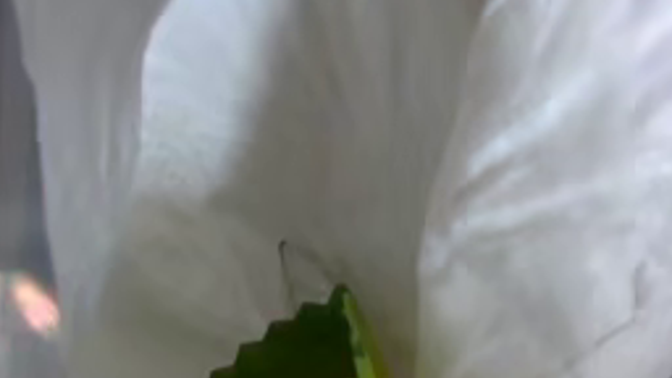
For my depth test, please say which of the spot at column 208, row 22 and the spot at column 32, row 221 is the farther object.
spot at column 32, row 221

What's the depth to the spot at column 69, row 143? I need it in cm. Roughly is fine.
23

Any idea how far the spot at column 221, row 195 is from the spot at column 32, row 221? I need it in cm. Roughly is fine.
7

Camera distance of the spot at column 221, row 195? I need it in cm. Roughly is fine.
20

